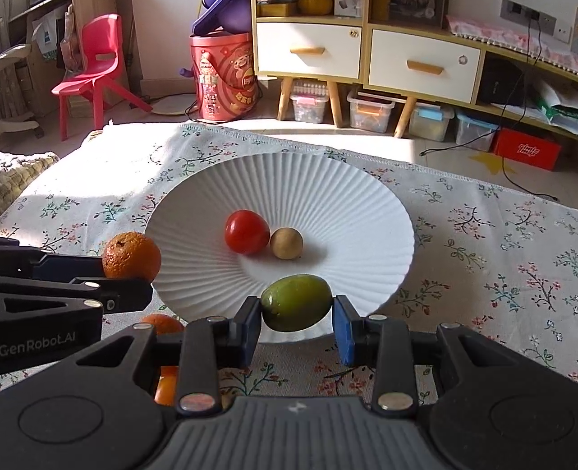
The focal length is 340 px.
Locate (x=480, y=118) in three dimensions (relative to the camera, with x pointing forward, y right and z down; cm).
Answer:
(101.4, 69.0, -41.7)

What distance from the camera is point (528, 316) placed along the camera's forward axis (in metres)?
0.23

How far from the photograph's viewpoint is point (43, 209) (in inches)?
12.93

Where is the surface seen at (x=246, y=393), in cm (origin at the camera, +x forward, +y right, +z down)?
(19.6, -2.7, 10.1)

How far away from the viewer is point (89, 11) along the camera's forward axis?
3.676 ft

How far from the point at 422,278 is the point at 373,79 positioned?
93.8cm

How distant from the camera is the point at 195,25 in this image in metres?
1.02

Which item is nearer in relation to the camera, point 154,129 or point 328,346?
point 328,346

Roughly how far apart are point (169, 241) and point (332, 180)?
15.8 centimetres

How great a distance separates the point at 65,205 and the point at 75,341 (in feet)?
1.05

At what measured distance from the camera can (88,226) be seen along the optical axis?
1.029ft

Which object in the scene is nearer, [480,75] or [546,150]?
[480,75]

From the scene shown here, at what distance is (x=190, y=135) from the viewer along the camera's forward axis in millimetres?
427

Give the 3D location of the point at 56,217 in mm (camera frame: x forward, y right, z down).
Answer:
(321, -271, -18)

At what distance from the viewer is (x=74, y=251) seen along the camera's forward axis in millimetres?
286

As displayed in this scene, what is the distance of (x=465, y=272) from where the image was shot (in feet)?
0.89

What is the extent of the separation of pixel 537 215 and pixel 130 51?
1.86 m

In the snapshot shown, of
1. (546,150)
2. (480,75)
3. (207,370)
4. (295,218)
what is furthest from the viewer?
(546,150)

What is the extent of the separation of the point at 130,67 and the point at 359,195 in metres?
1.76

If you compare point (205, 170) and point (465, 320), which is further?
point (205, 170)

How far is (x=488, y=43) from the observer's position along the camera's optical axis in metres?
0.82

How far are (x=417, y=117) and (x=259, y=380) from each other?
113.4 cm

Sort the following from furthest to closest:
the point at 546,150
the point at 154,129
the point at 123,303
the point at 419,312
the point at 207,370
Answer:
the point at 546,150 > the point at 154,129 > the point at 419,312 > the point at 123,303 > the point at 207,370
